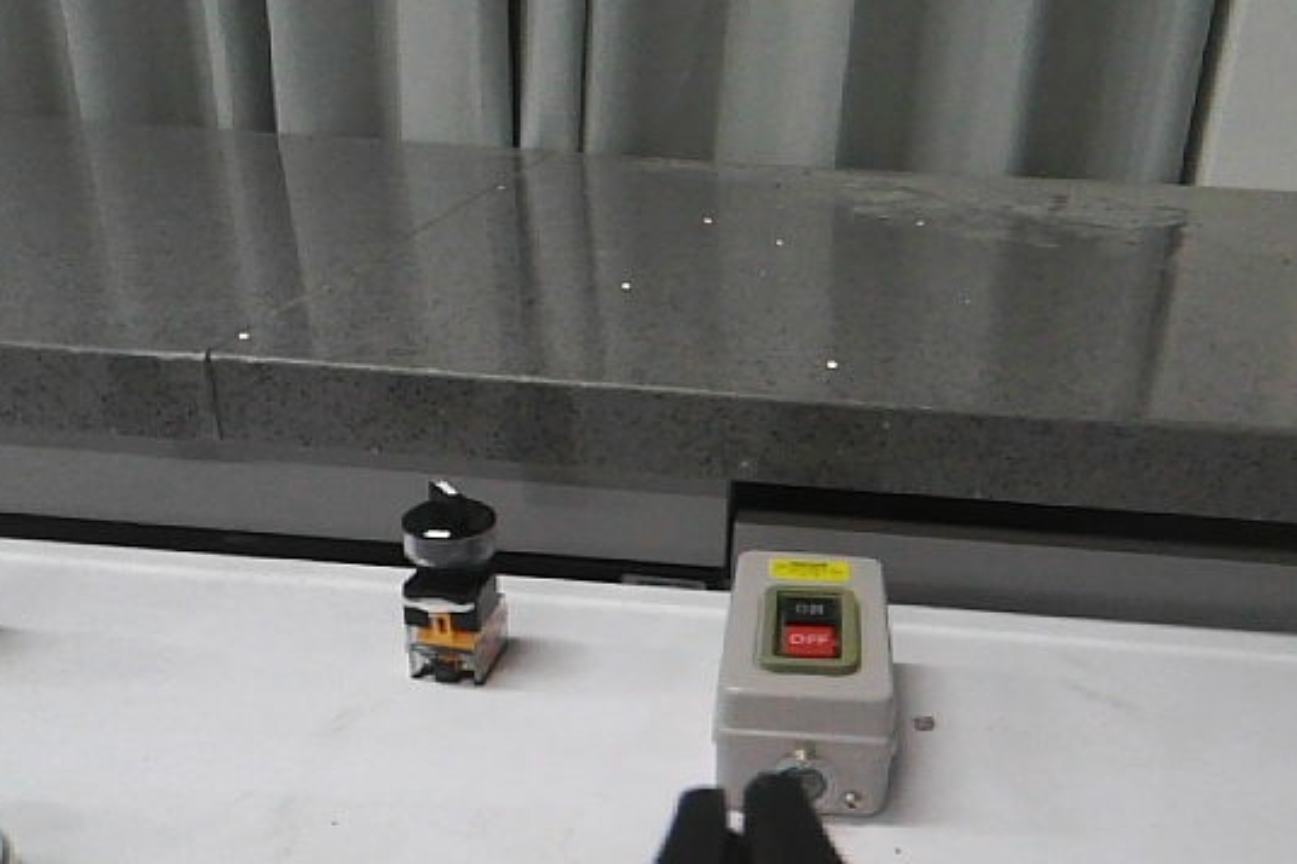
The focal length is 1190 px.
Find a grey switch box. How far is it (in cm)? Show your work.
Position in the image: (806, 686)
Edge pixels: (720, 677), (899, 690)
Apparent size = √((899 - 720)² + (690 - 677)²) = 179 px
True size ≈ 5.8 cm
Depth = focal length × true size / apparent size = 1190 × 5.8 / 179 = 38.6 cm
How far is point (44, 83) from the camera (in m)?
1.126
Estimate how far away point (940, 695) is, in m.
0.470
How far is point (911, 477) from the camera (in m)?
0.499
